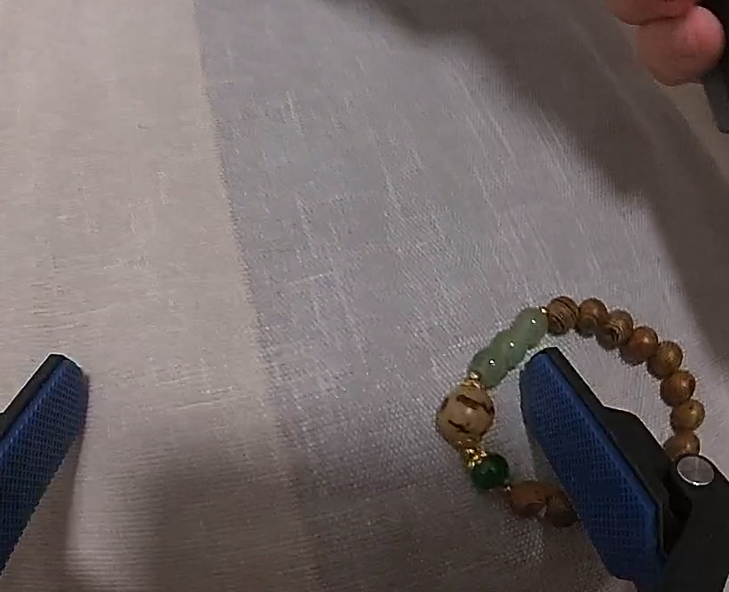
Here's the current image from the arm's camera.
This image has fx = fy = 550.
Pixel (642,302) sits 12 centimetres from the camera.
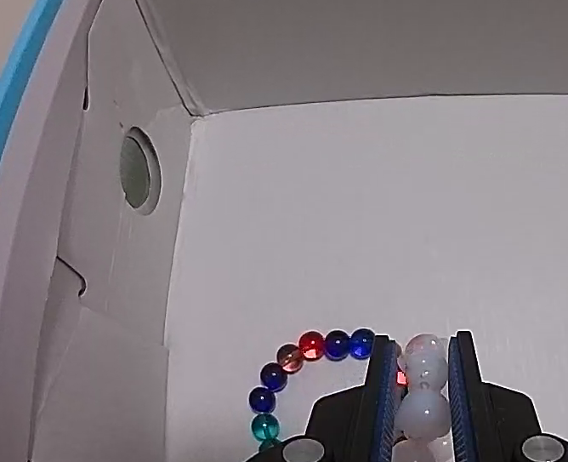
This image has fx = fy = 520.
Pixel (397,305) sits 19 centimetres from the camera.
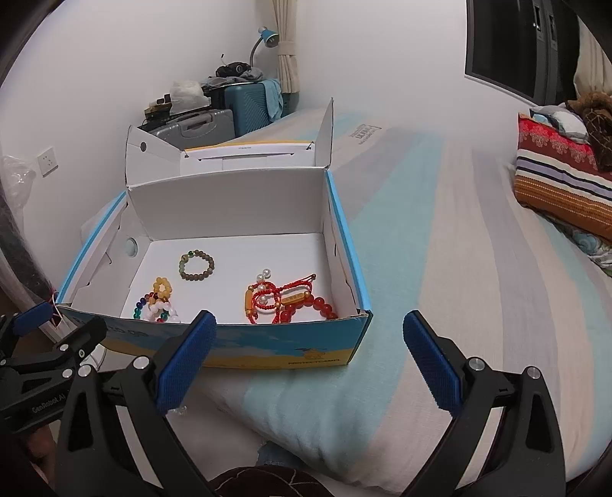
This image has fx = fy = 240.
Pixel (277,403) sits 20 centimetres from the camera.
